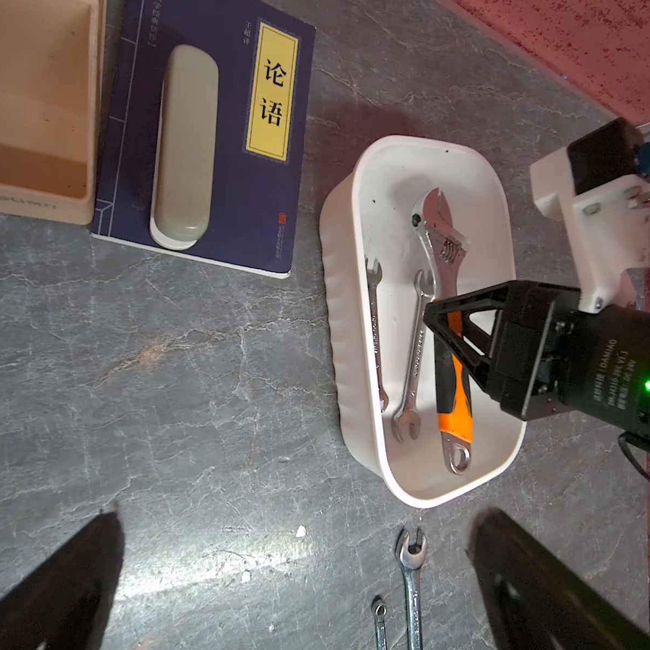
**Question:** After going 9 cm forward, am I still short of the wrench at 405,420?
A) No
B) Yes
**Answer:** B

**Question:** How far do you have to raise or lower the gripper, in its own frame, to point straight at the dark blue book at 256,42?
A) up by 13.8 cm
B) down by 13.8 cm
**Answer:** A

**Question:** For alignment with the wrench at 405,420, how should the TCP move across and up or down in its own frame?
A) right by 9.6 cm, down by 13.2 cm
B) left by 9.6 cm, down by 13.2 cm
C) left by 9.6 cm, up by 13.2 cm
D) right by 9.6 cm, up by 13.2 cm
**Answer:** A

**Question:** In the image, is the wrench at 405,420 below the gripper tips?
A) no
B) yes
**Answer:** A

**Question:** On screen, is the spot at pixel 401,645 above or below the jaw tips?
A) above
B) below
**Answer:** B

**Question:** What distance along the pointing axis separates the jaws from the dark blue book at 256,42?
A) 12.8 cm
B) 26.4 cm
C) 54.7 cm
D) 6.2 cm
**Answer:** B

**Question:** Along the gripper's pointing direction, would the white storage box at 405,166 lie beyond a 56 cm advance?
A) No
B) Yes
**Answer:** A

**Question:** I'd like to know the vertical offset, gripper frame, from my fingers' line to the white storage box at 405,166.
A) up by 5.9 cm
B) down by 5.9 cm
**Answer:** A

